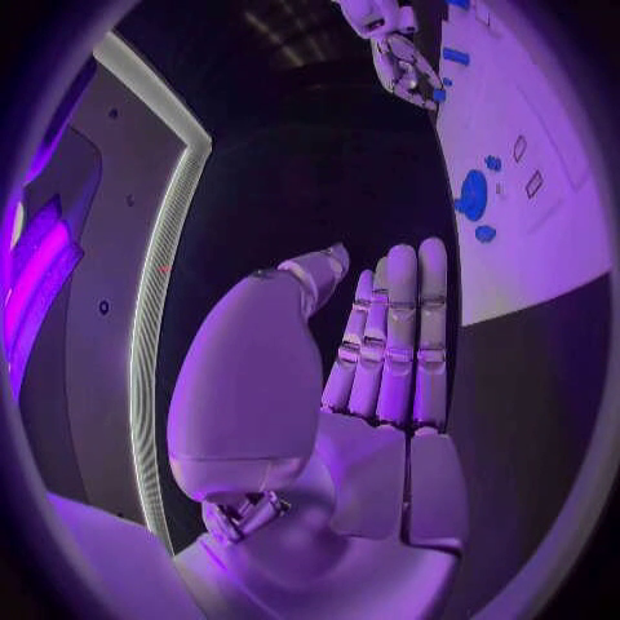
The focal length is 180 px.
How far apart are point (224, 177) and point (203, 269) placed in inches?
25.34

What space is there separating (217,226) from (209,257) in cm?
18.3

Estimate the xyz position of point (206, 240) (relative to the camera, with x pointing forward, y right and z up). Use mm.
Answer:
(1039, -746, 394)

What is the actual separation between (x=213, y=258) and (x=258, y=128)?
999 mm

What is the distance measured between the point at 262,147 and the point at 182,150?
38.39 inches

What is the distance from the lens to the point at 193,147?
1.22 meters

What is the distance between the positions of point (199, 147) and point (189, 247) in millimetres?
1017

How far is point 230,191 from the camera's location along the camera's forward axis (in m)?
1.05

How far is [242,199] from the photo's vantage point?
39.11 inches

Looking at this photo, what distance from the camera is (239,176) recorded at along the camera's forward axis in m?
1.06

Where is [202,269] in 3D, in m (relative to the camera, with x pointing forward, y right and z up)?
(1.000, -0.733, 0.224)

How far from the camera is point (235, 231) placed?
95.6 centimetres

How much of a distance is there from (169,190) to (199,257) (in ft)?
2.57

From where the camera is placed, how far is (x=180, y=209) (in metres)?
1.19

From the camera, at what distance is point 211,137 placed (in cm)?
133.8

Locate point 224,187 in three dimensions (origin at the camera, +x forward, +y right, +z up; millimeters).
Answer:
(1092, -677, 749)

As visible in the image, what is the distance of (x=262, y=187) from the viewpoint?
951mm

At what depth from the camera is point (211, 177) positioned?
1.20 metres
